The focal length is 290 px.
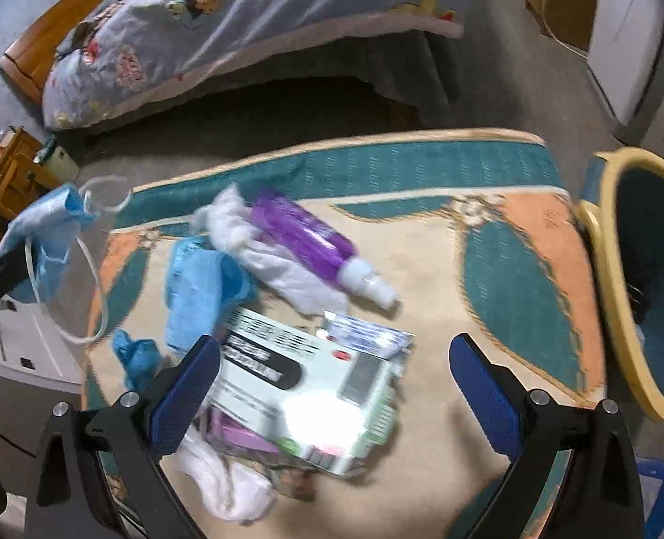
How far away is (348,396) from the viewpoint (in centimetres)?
13.9

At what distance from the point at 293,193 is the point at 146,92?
68.5 centimetres

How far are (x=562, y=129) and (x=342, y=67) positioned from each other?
531 millimetres

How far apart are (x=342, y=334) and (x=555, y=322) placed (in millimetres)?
147

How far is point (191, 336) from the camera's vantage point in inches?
6.65

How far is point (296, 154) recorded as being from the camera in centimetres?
25.0

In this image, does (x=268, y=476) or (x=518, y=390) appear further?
(x=268, y=476)

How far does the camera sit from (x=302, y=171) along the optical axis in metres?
0.242

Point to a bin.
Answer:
(603, 281)

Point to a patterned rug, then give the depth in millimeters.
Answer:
(501, 281), 170 millimeters

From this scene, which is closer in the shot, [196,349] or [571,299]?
[196,349]

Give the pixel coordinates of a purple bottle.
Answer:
(305, 235)

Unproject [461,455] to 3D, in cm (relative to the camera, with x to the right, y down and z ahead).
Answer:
(8.0, 11.7, 13.8)

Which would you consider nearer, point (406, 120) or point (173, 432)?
point (173, 432)

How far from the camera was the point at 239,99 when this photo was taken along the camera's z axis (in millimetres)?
740

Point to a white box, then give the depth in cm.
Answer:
(310, 397), 14.4 cm

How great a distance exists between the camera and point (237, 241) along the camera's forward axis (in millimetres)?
195

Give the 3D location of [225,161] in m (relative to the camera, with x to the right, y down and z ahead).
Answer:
(-0.263, -0.264, 0.634)

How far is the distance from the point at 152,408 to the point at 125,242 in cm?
30.8

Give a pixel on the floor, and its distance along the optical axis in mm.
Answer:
[501, 86], 534 mm

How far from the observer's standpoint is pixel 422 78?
36.9 cm

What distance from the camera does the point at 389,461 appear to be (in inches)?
5.86
